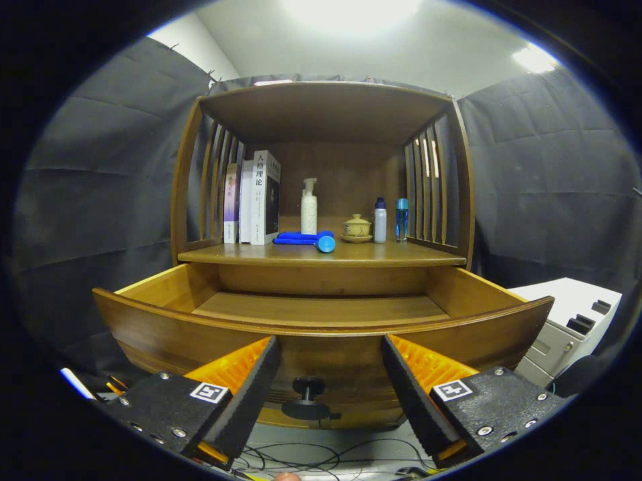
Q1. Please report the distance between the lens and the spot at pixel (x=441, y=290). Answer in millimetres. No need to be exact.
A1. 385 millimetres

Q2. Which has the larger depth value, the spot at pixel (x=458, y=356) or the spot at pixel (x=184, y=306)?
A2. the spot at pixel (x=184, y=306)

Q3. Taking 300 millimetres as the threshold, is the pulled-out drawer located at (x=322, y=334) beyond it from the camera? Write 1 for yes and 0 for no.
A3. 0

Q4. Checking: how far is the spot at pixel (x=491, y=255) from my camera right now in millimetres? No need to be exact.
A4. 887 millimetres

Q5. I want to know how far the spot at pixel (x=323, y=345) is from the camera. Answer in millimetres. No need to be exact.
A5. 134 millimetres

